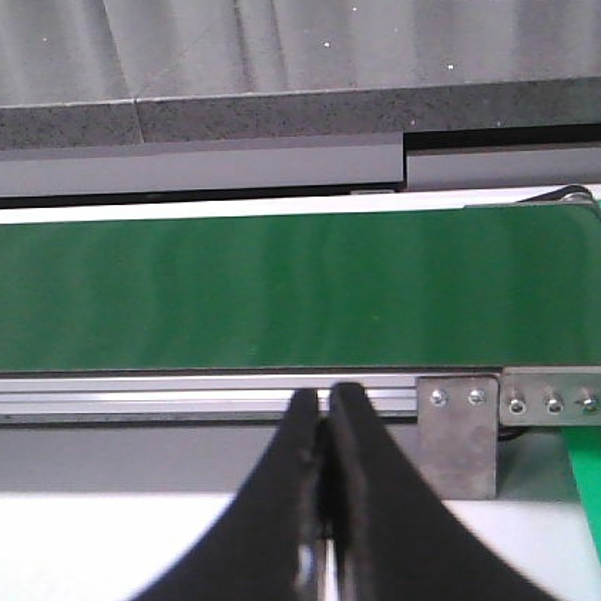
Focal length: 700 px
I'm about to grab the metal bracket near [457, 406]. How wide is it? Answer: The physical width of the metal bracket near [457, 406] comes out to 3.1cm.
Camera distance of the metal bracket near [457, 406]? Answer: Seen from the camera, the metal bracket near [457, 406] lies at a depth of 28.2cm.
